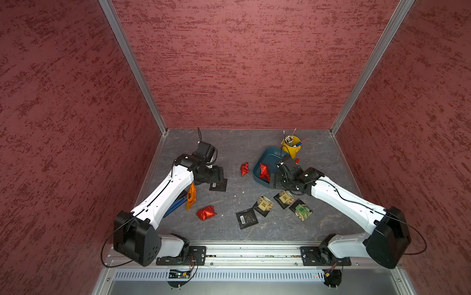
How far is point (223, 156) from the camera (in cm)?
108.1
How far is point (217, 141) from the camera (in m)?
1.170
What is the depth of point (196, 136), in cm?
119.8
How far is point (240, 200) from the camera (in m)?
0.915
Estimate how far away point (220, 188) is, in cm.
95.7
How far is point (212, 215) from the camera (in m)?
0.840
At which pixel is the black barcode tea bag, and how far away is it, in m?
(247, 217), 0.858 m
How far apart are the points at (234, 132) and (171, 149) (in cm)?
42.7
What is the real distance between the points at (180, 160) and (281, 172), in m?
0.357
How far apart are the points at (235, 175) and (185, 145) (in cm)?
39.5
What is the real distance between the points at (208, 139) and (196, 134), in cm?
10.1
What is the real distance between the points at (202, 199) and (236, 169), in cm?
24.6
